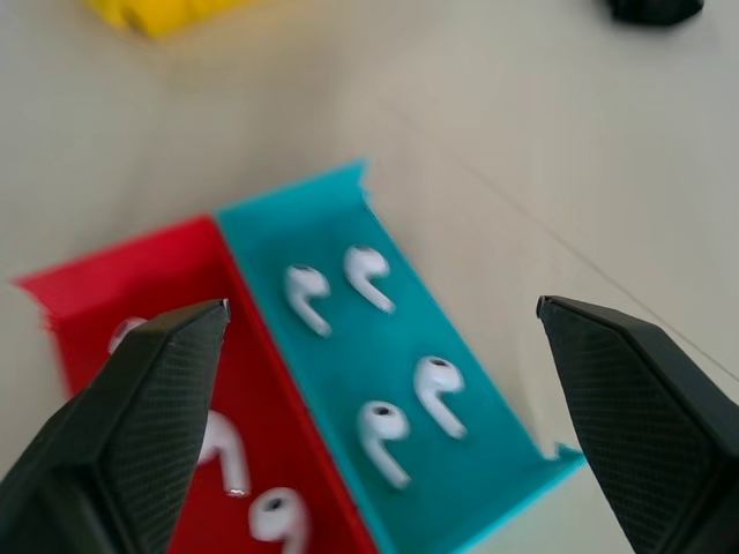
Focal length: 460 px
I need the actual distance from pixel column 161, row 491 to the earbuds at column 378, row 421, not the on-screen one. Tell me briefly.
Looks like 0.130 m.
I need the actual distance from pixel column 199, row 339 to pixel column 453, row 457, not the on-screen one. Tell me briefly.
Looks like 0.143 m.
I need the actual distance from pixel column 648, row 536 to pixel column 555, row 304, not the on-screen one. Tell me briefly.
Looks like 0.044 m.
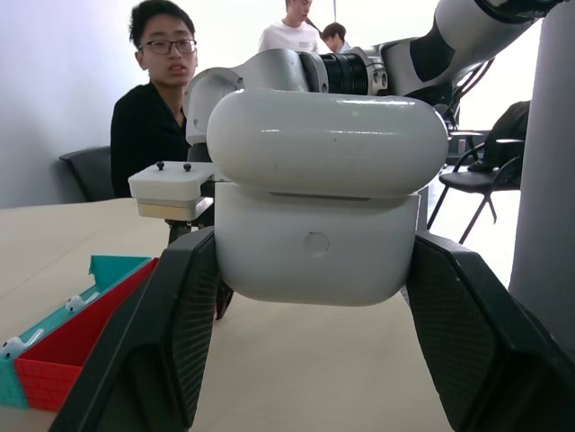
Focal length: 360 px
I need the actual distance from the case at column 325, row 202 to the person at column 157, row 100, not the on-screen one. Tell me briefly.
Looks like 1.012 m.
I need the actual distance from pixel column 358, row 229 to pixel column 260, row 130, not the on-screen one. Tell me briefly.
Looks like 0.032 m.
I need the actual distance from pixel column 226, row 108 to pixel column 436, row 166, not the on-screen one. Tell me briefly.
Looks like 0.047 m.
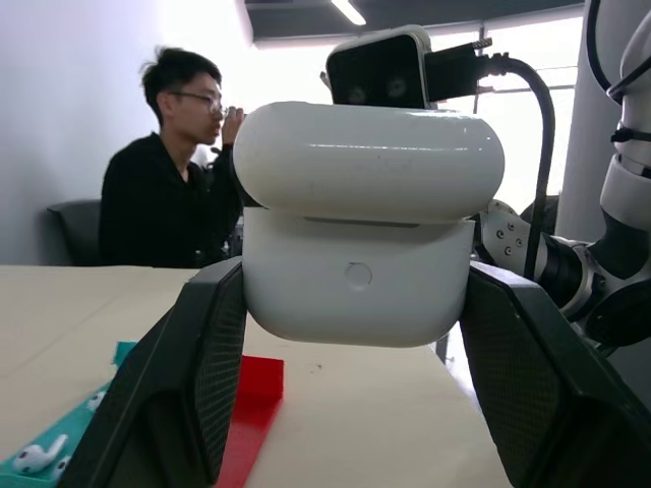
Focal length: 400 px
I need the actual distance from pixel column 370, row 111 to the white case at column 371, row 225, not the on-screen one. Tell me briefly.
Looks like 0.023 m.
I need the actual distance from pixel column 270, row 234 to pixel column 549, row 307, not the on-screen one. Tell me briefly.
Looks like 0.055 m.
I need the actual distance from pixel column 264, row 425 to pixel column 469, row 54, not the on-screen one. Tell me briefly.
Looks like 0.302 m.
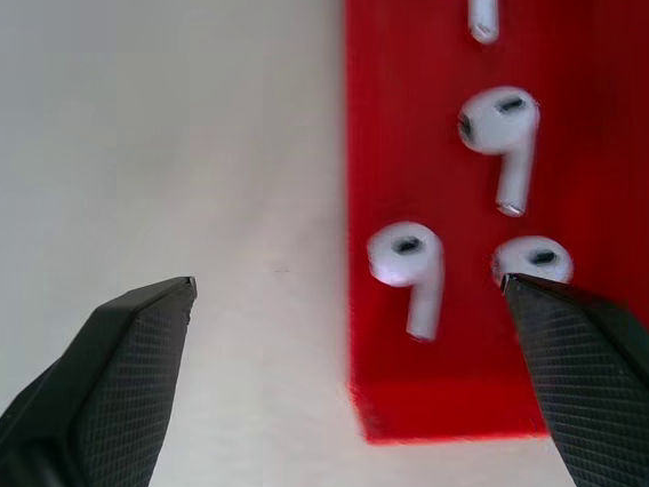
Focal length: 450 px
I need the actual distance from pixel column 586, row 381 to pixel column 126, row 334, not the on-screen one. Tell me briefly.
Looks like 0.073 m.
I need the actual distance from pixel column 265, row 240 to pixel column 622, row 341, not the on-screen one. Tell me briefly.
Looks like 0.120 m.
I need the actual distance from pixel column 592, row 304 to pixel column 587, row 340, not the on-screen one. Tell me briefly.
Looks like 0.007 m.
